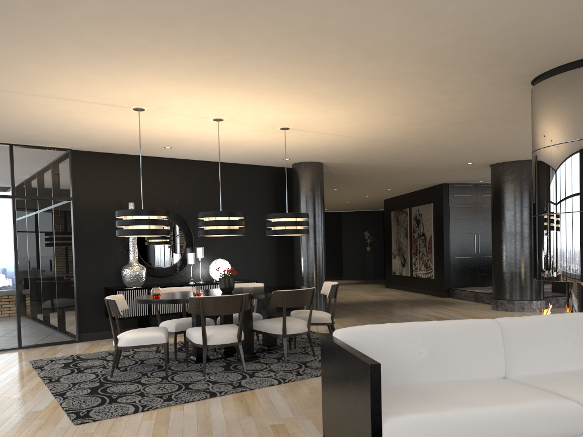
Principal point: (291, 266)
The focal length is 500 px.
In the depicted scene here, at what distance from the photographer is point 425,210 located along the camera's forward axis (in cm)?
1282

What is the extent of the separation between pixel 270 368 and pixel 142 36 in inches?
128

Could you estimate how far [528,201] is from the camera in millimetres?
8997

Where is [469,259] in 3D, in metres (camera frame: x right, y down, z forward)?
(4.29, -0.17, 12.11)

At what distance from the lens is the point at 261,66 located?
162 inches

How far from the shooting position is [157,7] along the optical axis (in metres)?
3.08

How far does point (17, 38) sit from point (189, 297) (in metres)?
2.52

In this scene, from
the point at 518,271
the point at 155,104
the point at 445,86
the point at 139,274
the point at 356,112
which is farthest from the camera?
the point at 518,271

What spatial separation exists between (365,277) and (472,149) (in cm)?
1204

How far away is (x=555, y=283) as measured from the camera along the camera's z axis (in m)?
10.2

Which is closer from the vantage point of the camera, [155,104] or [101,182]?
[155,104]

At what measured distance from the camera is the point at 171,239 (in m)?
7.90

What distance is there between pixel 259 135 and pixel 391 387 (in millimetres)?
4630

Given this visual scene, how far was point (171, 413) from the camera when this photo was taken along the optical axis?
12.7 ft

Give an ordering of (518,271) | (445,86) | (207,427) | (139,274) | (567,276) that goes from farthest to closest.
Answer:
1. (518,271)
2. (139,274)
3. (445,86)
4. (567,276)
5. (207,427)

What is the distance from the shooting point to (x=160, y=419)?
3.73 meters

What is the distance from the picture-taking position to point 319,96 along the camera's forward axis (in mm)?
4950

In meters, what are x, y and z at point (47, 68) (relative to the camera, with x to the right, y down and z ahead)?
(-1.96, -1.59, 4.03)

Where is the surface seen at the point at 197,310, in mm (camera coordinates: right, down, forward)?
(-919, 432, 4900)

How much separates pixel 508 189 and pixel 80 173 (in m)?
7.23

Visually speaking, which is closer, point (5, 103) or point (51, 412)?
point (51, 412)

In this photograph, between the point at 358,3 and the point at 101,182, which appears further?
the point at 101,182

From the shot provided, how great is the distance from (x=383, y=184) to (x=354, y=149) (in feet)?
14.5
